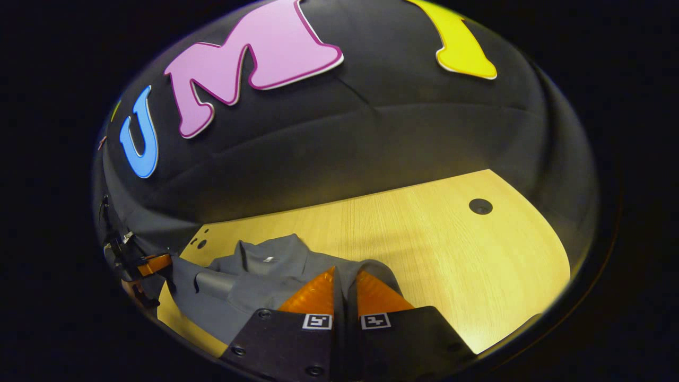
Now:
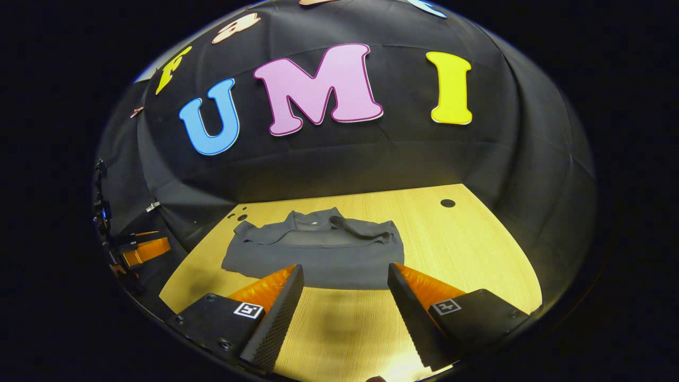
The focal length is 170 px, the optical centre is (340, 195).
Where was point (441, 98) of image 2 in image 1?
[445, 39]
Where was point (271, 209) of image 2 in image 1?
[229, 232]
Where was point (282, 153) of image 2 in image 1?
[205, 161]
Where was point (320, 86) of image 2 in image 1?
[230, 50]
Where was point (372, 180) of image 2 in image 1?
[352, 180]
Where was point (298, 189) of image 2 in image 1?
[250, 205]
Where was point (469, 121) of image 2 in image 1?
[494, 75]
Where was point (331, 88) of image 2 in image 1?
[245, 47]
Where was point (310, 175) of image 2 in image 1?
[255, 184]
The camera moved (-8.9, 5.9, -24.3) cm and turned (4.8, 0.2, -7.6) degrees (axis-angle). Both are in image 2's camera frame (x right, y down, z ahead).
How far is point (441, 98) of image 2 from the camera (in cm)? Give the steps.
Match in image 1: (445, 39)
Lens distortion: too large to triangulate
Depth ≈ 36.6 cm
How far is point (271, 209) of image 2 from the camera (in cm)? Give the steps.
Match in image 1: (229, 232)
Lens distortion: too large to triangulate
Depth ≈ 69.4 cm
